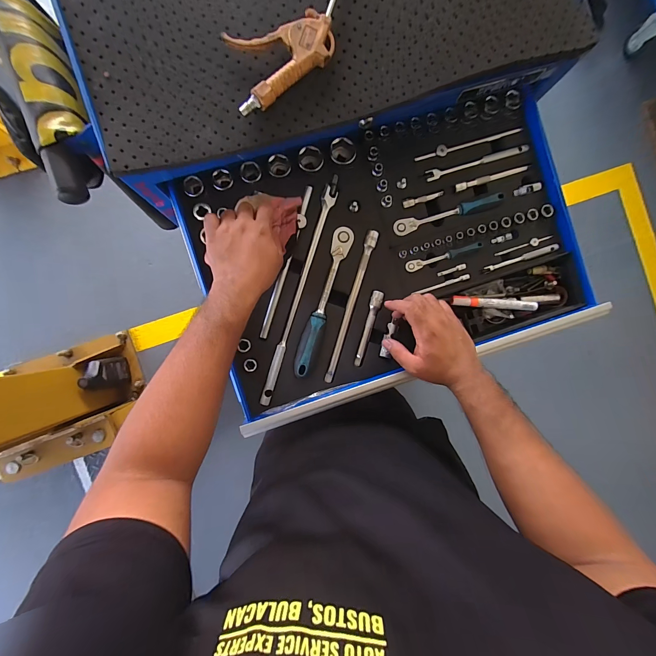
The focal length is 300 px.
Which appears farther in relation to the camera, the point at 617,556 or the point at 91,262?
the point at 91,262

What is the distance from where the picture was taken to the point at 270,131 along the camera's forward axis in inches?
15.51

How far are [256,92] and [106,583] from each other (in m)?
0.493

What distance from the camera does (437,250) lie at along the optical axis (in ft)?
1.603

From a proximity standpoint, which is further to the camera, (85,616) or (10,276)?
(10,276)

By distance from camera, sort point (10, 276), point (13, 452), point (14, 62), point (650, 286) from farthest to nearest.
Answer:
point (650, 286), point (10, 276), point (13, 452), point (14, 62)

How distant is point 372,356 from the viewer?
48.4cm

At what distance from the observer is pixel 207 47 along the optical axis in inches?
15.55

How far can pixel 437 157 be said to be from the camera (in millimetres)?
495

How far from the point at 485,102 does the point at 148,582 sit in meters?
0.718

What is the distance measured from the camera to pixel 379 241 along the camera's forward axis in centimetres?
48.6

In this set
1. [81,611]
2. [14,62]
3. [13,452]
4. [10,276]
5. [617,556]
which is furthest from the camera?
[10,276]

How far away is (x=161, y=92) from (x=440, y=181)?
41.6 cm

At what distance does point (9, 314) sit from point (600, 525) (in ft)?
6.725

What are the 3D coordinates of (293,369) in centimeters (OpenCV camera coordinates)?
(-5.4, 6.5, 47.4)

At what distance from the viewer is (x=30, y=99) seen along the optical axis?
1.308 feet

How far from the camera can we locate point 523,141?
505 millimetres

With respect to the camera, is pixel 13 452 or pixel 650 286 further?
pixel 650 286

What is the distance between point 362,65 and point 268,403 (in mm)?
493

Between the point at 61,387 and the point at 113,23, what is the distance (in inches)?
43.35

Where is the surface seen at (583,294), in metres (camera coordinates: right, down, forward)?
(0.424, -0.056, 0.502)

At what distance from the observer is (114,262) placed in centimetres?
146.4

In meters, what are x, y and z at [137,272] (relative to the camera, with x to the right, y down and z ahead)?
(-0.941, -0.273, 1.494)
